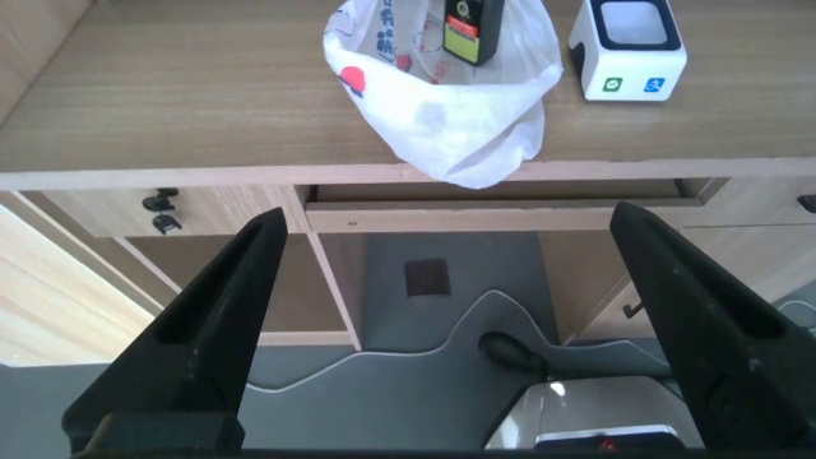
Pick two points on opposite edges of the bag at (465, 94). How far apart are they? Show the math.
Actual size ≈ 19.6 cm
Endpoints: (349, 94), (543, 94)
Apparent size = 543 - 349 = 194 px
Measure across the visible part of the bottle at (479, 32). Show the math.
Actual size ≈ 6.4 cm
Endpoints: (444, 31), (499, 33)
Apparent size = √((499 - 444)² + (33 - 31)²) = 55 px
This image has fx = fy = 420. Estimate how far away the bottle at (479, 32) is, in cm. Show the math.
Distance from the camera = focal length × actual size / apparent size = 420 × 6.4 / 55 = 48.9 cm
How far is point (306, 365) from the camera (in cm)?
101.9
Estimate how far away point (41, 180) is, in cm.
43.4
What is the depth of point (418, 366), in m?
1.015
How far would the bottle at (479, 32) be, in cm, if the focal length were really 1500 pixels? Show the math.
Distance from the camera = focal length × actual size / apparent size = 1500 × 6.4 / 55 = 174.5 cm
